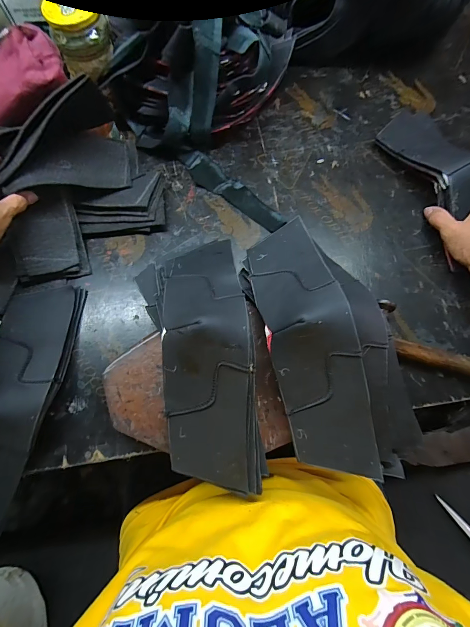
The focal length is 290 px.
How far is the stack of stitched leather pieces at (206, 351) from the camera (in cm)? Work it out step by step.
Edge pixels: (214, 241), (239, 494)
Actual size: about 27.7 cm
Size in the image = sqrt((239 - 214)^2 + (494 - 241)^2) = 254 px
Depth = focal length * actual size / size in the image = 290 * 27.7 / 254 = 31.6 cm
